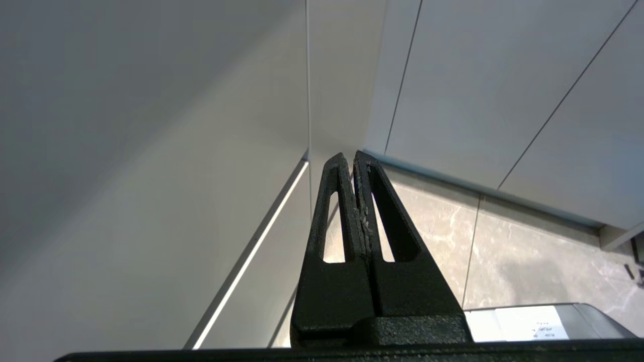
Input: What's the distance to the surface at (471, 235) from the camera position?
[A] 452 mm
[B] 911 mm
Output: [B] 911 mm
Input: How far from the camera would you say the surface at (538, 157) is?
[A] 438 mm
[B] 1331 mm
[C] 763 mm
Output: [C] 763 mm
Input: Now find how far the surface at (352, 52) is from the surface at (538, 157).
[A] 774 mm
[B] 545 mm
Output: [B] 545 mm
Input: Between the surface at (527, 143) and the surface at (263, 246), which is at greater depth?
[A] the surface at (527, 143)
[B] the surface at (263, 246)
Output: [A] the surface at (527, 143)
Input: Tell me how far it is between the surface at (263, 246) and the surface at (509, 42).
[A] 581 mm
[B] 334 mm
[C] 192 mm
Output: [A] 581 mm
Input: Seen from the camera, which is farther off, the surface at (352, 52) or the surface at (509, 42)?
[A] the surface at (509, 42)
[B] the surface at (352, 52)
Output: [A] the surface at (509, 42)
